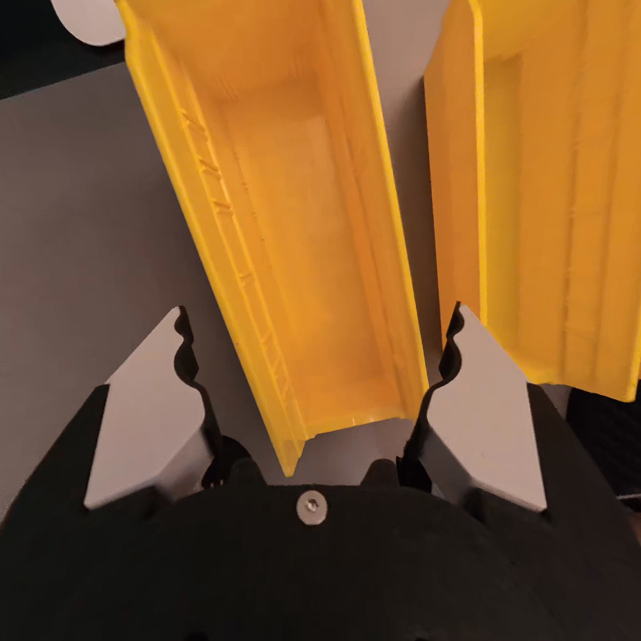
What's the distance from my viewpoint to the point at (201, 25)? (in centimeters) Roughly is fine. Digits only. 15
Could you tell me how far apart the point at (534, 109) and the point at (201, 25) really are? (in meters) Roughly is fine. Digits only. 0.25
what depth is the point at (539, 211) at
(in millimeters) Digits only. 229
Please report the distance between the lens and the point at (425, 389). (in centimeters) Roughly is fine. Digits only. 17
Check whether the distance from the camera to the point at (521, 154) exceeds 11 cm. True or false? true
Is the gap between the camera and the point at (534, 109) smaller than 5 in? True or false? false
